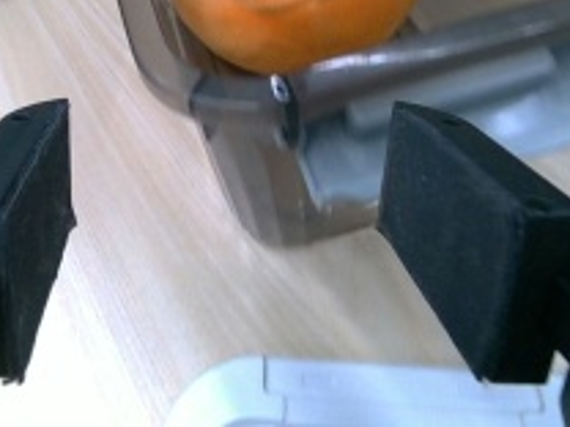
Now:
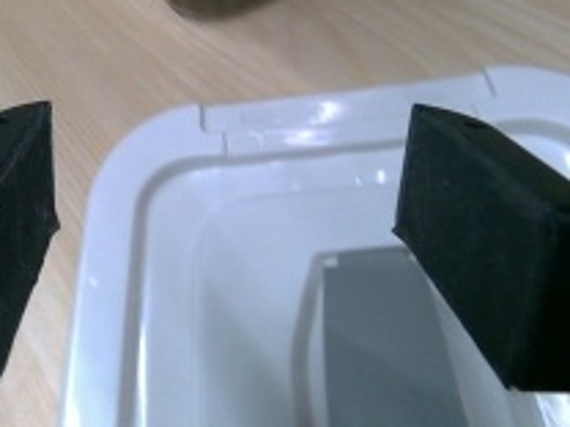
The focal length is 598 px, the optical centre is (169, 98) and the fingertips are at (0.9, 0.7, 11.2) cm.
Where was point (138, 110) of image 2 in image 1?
[205, 337]
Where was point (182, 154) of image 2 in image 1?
[245, 414]
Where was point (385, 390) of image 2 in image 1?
out of view
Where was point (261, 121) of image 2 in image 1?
[319, 388]
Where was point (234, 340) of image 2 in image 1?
out of view
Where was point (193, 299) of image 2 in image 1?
out of view
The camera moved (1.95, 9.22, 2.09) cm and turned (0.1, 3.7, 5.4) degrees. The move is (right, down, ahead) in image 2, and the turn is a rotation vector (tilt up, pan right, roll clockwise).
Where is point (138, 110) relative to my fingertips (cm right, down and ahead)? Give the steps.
Match in image 1: (205, 337)
Lens distortion: small
Corrected for the turn = (205, 337) rotated by (-0.1, -3.7, -5.4) degrees = (189, 335)
Shift in y = 335 - 110 = 225 px
Pixels from centre = 335 - 98 = 237 px
Depth = (focal length · move down - pixels from centre · move ahead) / shift = (598 · 9.22 - 237 · 2.09) / 225 = (5513.56 - 495.33) / 225 = 5018.23 / 225 = 22.3 cm
Right of the camera = (x - centre x) · depth / focal length = (138 - 169) · 22.3 / 598 = -1.2 cm
Down from the camera = (y - centre y) · depth / focal length = (110 - 98) · 22.3 / 598 = 0.4 cm
From the fingertips = (right, down, depth) - fingertips = (-1.2, 0.4, 22.3) - (0.9, 0.7, 11.2) = (-2.1, -0.3, 11.1) cm
Would closing now pinch that exact spot? no
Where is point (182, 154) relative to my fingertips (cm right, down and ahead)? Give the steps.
Match in image 1: (245, 414)
Lens distortion: small
Corrected for the turn = (245, 414) rotated by (-0.1, -3.7, -5.4) degrees = (235, 406)
Shift in y = 406 - 154 = 252 px
Pixels from centre = 406 - 98 = 308 px
Depth = (focal length · move down - pixels from centre · move ahead) / shift = (598 · 9.22 - 308 · 2.09) / 252 = (5513.56 - 643.72) / 252 = 4869.84 / 252 = 19.3 cm
Right of the camera = (x - centre x) · depth / focal length = (182 - 169) · 19.3 / 598 = 0.4 cm
Down from the camera = (y - centre y) · depth / focal length = (154 - 98) · 19.3 / 598 = 1.8 cm
From the fingertips = (right, down, depth) - fingertips = (0.4, 1.8, 19.3) - (0.9, 0.7, 11.2) = (-0.5, 1.1, 8.1) cm
Would closing now pinch that exact spot? no
